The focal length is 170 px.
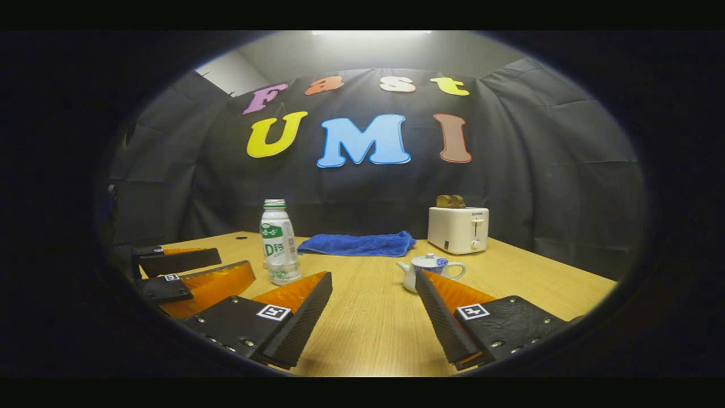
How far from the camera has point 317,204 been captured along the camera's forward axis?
25.23 inches

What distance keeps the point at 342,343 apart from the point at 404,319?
88 millimetres

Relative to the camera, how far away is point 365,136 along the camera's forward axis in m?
0.585

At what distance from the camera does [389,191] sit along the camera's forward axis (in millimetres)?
613

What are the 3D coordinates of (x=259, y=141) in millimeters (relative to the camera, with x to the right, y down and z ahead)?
(-485, -407, 607)

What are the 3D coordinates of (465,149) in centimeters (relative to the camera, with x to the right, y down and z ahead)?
(43.0, -32.6, 56.1)

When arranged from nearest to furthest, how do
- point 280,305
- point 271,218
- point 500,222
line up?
point 280,305 → point 271,218 → point 500,222

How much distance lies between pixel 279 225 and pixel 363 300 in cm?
18.1

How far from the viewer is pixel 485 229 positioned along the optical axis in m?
0.413

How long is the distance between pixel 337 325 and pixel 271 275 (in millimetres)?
157

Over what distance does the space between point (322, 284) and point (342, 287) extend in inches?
6.73

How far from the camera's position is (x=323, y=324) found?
16.5cm

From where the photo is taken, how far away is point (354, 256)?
18.33 inches

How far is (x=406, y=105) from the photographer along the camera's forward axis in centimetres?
55.2

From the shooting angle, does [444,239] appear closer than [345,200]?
Yes

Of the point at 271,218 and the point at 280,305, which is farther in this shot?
the point at 271,218

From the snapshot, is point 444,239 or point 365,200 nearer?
point 444,239

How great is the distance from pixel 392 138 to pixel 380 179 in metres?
0.195

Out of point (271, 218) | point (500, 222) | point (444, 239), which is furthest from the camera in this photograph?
point (500, 222)

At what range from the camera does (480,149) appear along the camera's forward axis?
1.808ft

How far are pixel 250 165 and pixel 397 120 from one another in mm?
688

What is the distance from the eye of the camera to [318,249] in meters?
0.488

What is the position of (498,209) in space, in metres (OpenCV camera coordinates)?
(0.603, -0.042, 0.573)
